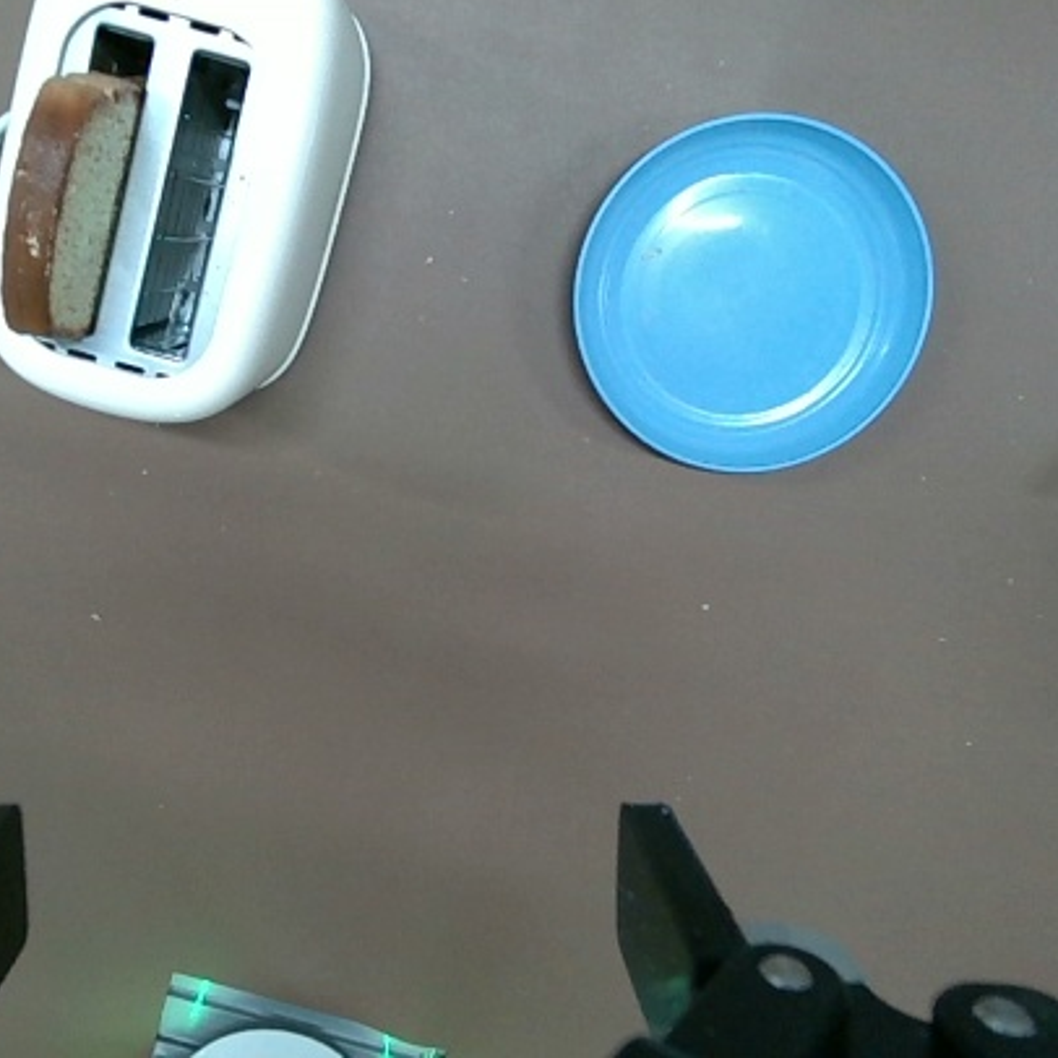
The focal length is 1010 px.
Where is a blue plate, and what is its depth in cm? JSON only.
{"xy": [754, 295], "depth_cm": 57.3}
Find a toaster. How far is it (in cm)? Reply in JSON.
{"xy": [280, 95], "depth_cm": 41.7}
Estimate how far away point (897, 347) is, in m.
0.566
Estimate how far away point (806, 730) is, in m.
0.632
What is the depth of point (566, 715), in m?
0.637
